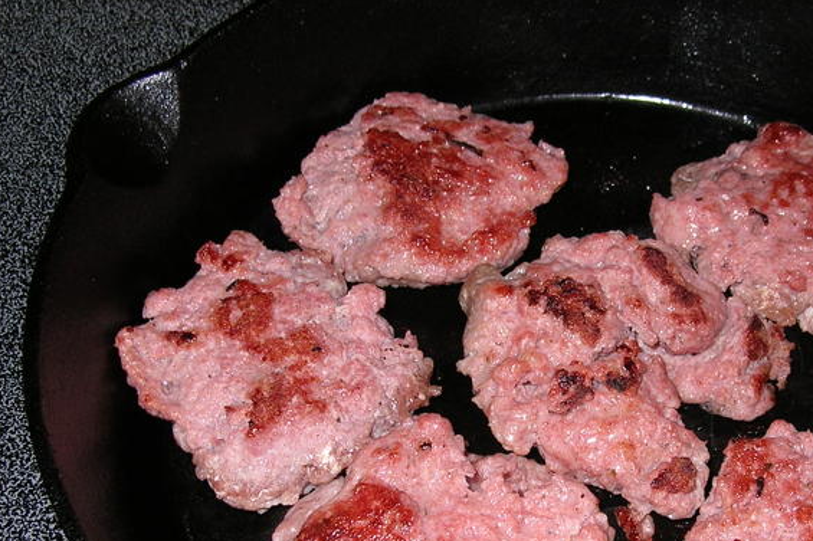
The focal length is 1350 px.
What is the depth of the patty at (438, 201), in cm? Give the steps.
Edges: (280, 190), (560, 188)
True size ≈ 9.1 cm
Apparent size = sqrt((560 - 280)^2 + (190 - 188)^2) = 280 px
Distance = focal length * true size / apparent size = 1350 * 9.1 / 280 = 43.9 cm
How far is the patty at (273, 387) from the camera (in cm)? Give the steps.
Edges: (196, 254), (356, 453)
True size ≈ 7.6 cm
Apparent size = sqrt((356 - 196)^2 + (453 - 254)^2) = 255 px
Distance = focal length * true size / apparent size = 1350 * 7.6 / 255 = 40.2 cm
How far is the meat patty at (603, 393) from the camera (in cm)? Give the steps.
Edges: (462, 290), (709, 469)
True size ≈ 9.1 cm
Apparent size = sqrt((709 - 462)^2 + (469 - 290)^2) = 305 px
Distance = focal length * true size / apparent size = 1350 * 9.1 / 305 = 40.3 cm
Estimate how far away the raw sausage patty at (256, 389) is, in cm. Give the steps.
Edges: (199, 250), (361, 448)
True size ≈ 7.6 cm
Apparent size = sqrt((361 - 199)^2 + (448 - 250)^2) = 256 px
Distance = focal length * true size / apparent size = 1350 * 7.6 / 256 = 40.1 cm
